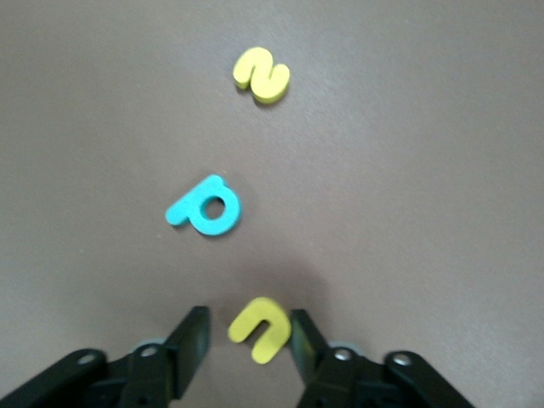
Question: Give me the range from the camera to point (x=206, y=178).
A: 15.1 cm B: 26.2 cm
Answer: A

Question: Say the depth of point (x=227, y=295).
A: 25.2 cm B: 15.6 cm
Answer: B

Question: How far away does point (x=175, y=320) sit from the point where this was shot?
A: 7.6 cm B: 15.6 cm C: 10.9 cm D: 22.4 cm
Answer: B

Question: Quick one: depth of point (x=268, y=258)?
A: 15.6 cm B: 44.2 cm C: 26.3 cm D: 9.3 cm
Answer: A

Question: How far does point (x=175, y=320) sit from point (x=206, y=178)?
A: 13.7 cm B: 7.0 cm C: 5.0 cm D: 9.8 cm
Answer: B

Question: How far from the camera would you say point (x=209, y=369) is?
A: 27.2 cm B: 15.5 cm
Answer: B

